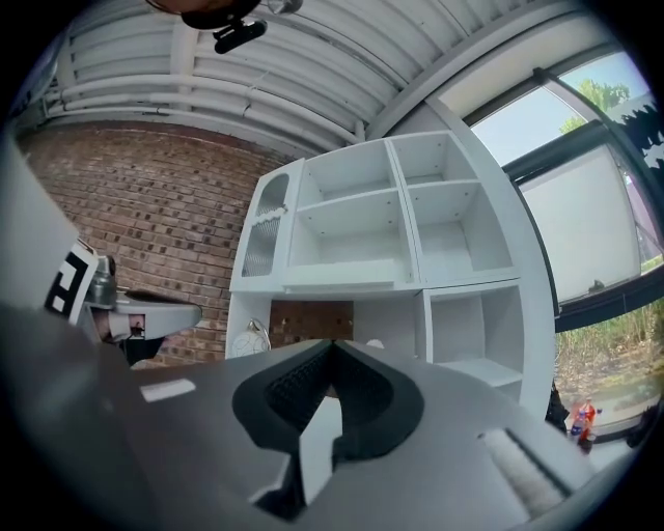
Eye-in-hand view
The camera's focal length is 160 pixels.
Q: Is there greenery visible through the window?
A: Yes, green plants can be seen outside through the window.
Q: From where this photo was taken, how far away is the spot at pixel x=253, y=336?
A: 50.2 centimeters
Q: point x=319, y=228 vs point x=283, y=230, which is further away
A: Point x=319, y=228
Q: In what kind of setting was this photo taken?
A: The photo was taken in an indoor room with a brick wall, white shelving and large windows.
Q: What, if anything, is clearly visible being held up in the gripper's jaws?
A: Nothing clearly visible
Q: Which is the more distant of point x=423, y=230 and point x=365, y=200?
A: Point x=423, y=230
